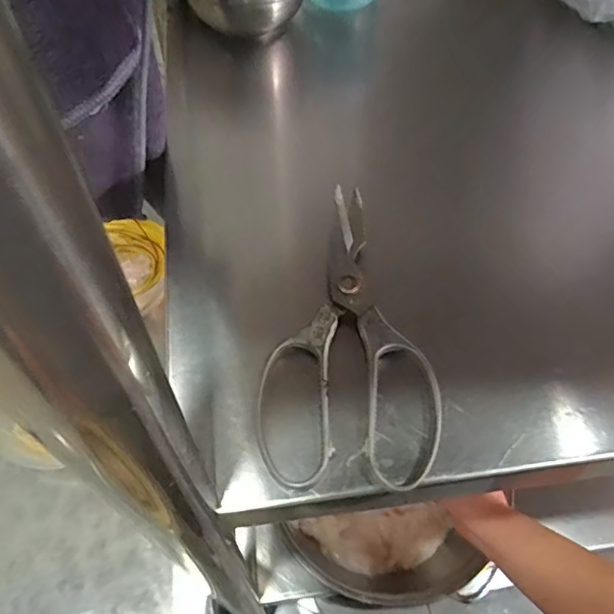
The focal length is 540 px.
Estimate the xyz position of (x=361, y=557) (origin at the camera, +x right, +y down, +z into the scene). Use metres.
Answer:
(0.065, 0.298, 0.644)

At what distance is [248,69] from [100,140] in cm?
21.6

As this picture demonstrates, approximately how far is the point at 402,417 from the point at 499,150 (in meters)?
0.534

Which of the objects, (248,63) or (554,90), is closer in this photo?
(248,63)

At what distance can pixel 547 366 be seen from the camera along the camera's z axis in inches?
35.10

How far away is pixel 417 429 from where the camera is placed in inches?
11.22

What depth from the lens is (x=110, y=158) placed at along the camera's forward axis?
1.225 feet

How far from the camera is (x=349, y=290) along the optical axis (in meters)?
0.317

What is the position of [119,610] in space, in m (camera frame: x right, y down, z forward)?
(-0.169, 0.274, 0.488)

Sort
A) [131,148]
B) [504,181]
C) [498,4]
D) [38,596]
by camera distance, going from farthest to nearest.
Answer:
1. [504,181]
2. [498,4]
3. [38,596]
4. [131,148]

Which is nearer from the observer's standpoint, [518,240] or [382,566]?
[382,566]

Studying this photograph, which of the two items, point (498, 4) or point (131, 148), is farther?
point (498, 4)

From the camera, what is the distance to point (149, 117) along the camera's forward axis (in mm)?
365

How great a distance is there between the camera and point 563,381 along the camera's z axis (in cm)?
89.1

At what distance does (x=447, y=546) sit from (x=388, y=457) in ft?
1.522

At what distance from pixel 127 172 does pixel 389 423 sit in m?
0.253

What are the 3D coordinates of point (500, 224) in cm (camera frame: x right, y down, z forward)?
(28.3, -12.1, 79.4)

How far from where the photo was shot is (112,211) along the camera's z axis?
398mm

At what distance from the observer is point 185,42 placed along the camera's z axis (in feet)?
1.707

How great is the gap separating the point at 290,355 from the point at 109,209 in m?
0.191

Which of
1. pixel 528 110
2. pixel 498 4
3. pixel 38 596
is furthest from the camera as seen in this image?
pixel 528 110

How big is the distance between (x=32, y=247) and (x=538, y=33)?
60.6 cm

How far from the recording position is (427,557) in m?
0.644
